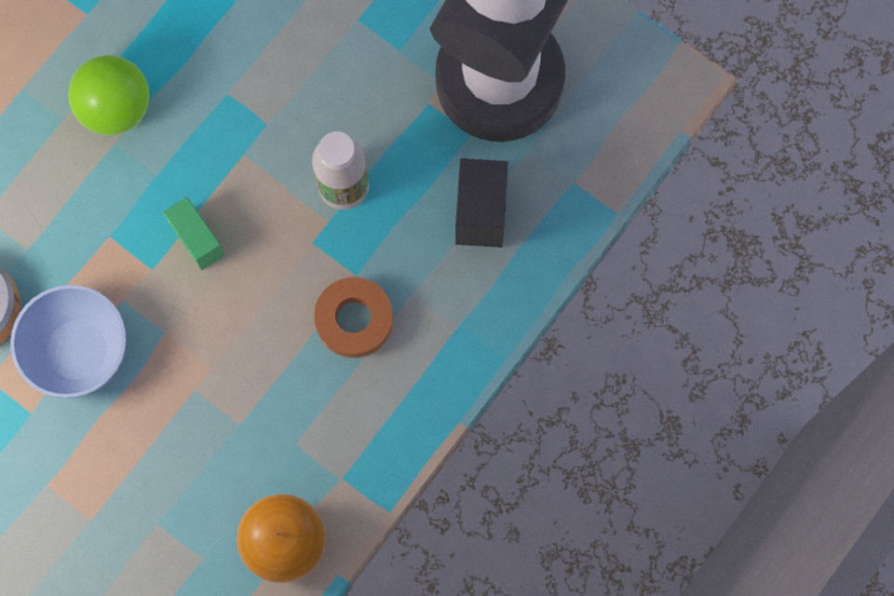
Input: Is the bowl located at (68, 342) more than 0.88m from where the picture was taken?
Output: Yes
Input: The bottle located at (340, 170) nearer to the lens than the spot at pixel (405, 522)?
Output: Yes
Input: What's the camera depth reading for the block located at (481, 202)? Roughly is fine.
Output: 1.6m
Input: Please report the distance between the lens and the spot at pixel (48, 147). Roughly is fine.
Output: 1.7m
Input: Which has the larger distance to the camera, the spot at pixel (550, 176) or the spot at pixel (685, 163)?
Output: The spot at pixel (685, 163)
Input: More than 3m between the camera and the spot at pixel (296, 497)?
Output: No
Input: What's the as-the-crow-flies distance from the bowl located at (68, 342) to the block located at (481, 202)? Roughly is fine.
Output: 0.4m
